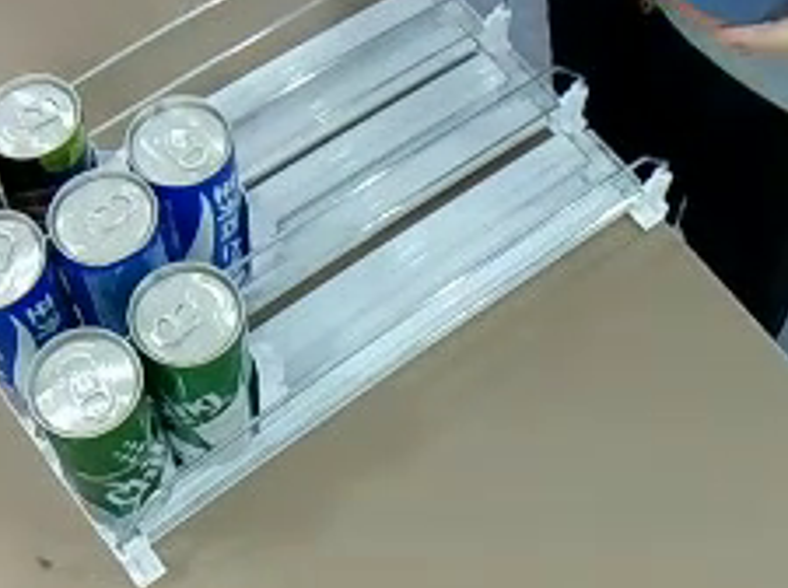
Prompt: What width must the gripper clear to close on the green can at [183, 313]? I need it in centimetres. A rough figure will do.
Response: 5

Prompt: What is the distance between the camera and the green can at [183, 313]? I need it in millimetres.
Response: 538

